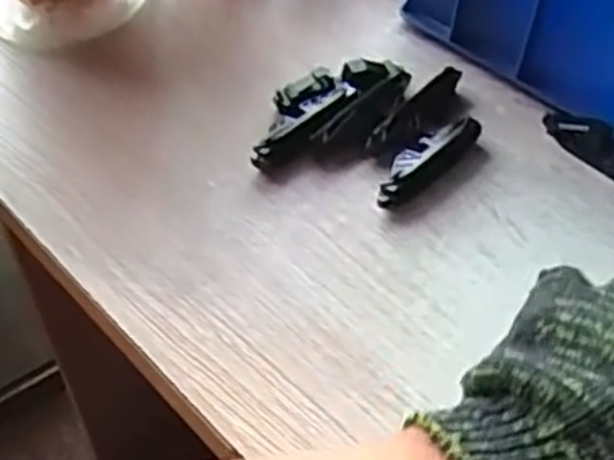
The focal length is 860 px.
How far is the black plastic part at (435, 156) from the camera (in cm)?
47.6
